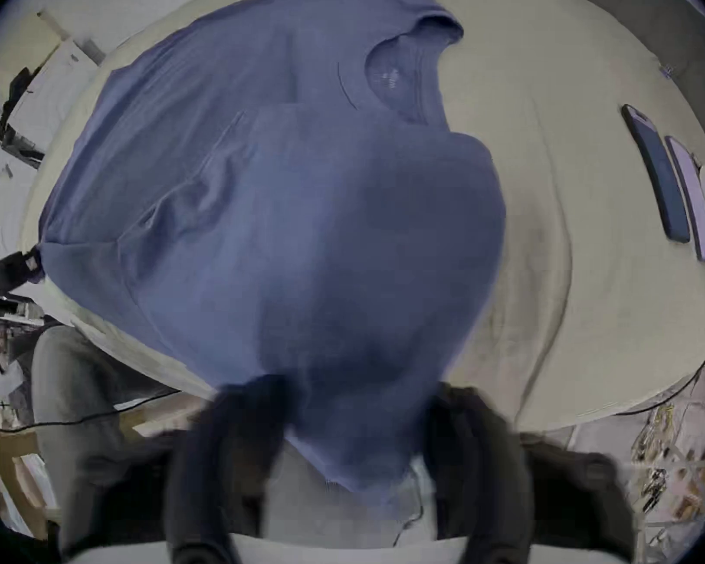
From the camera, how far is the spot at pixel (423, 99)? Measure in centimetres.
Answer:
12.5 centimetres
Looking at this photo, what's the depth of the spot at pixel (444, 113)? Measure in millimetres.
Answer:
123 millimetres
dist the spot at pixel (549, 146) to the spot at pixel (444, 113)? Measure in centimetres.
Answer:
7.5 centimetres
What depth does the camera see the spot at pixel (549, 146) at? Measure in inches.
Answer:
4.4 inches
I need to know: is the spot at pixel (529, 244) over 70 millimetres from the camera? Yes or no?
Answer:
yes
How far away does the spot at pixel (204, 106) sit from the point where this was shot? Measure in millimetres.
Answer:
145 millimetres
